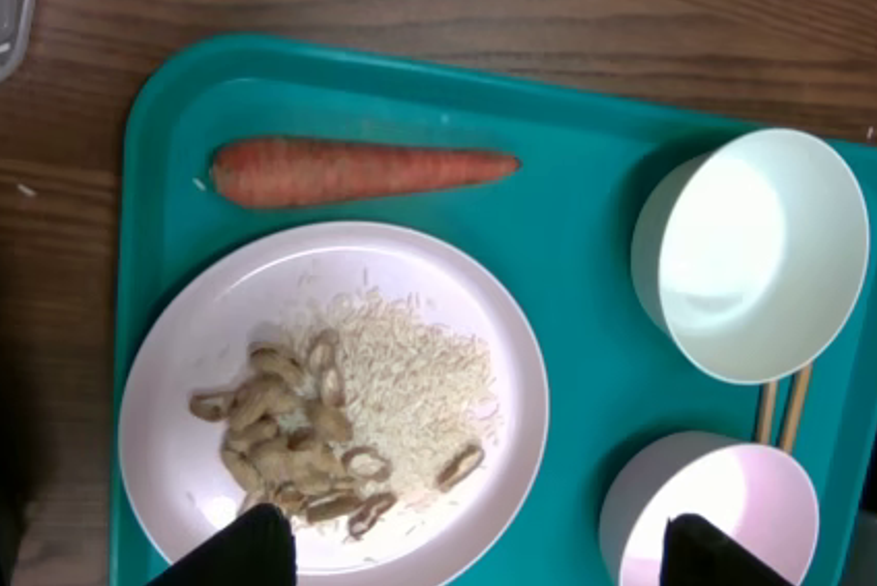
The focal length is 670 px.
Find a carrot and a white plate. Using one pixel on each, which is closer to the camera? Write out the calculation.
Carrot: pixel (274, 172), depth ~ 25.7 cm
White plate: pixel (327, 259), depth ~ 28.9 cm
Comparison: 25.7 < 28.9
Answer: carrot
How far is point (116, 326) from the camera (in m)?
0.27
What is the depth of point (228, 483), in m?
0.30
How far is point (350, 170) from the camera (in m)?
0.27
